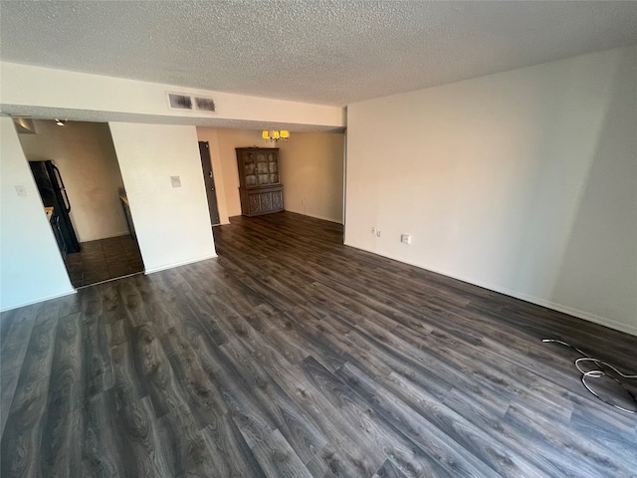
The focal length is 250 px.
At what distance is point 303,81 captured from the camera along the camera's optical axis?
8.87ft

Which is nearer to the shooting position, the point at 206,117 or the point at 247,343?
the point at 247,343

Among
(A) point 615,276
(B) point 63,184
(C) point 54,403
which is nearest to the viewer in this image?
(C) point 54,403

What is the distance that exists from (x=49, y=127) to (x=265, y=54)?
199 inches

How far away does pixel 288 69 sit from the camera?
2.34m

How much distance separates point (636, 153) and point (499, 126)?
3.44 feet

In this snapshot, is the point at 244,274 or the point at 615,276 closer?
the point at 615,276

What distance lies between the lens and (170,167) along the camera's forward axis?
360 cm

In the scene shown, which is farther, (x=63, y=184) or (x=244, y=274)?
(x=63, y=184)

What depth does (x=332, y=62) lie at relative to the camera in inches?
86.8

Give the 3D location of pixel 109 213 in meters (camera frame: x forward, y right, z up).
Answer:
(5.32, -4.40, 0.54)

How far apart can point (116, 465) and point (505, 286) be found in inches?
146

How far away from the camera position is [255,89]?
2965 millimetres

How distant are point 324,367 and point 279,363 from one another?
1.22 feet

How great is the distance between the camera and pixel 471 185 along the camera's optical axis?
9.91 ft

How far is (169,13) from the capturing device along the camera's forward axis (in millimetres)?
1438

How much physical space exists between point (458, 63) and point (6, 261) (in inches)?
201

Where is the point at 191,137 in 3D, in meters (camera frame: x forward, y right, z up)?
(3.65, -1.84, 1.46)

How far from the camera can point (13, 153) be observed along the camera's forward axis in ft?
8.76

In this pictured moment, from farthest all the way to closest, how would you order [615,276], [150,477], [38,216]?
[38,216] > [615,276] > [150,477]

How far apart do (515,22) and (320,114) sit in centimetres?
277

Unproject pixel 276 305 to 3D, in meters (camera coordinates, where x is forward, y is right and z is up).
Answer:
(2.85, -0.48, -0.75)

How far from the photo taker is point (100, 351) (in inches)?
86.9
